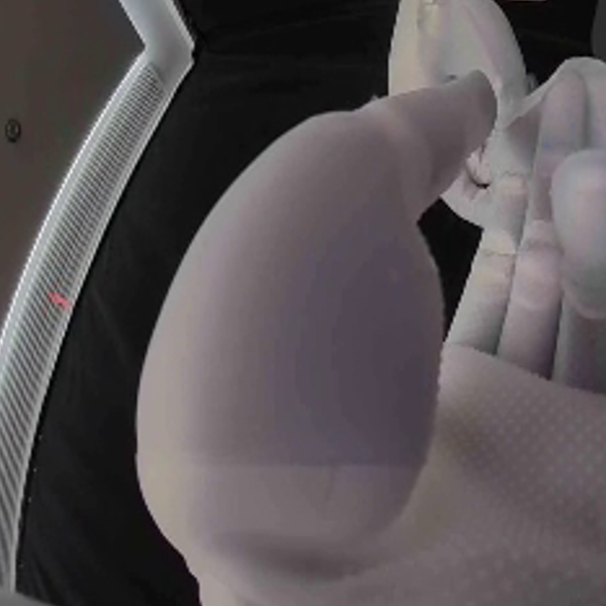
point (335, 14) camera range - 1.1 m
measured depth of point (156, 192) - 1.3 m
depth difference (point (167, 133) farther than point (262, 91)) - 0.2 m
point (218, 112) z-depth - 1.2 m
